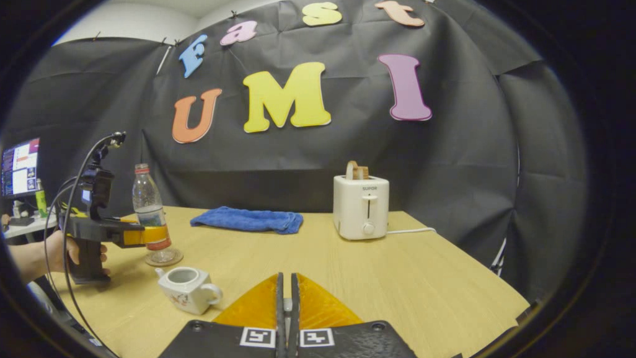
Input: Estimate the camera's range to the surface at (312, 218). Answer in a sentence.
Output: Looking through the camera, the surface at (312, 218) is about 65.9 cm away.
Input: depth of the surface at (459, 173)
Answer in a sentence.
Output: The camera depth at the surface at (459, 173) is 55.8 cm.
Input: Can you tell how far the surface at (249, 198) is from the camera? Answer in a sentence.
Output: The distance between the lens and the surface at (249, 198) is 74.3 cm.
